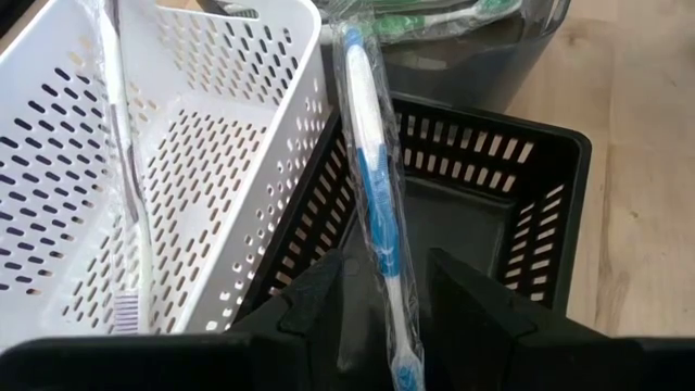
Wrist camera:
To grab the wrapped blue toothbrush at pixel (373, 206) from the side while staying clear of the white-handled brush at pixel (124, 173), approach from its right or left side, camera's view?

Right.

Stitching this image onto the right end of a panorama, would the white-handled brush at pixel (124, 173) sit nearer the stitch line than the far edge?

Yes.

